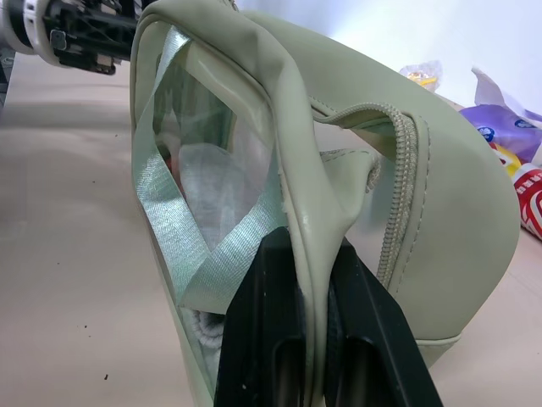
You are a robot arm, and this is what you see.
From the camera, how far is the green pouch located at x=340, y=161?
89 mm
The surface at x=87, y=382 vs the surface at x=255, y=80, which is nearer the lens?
The surface at x=255, y=80
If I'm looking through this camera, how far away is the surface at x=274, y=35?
123 mm
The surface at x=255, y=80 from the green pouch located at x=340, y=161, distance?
49 mm
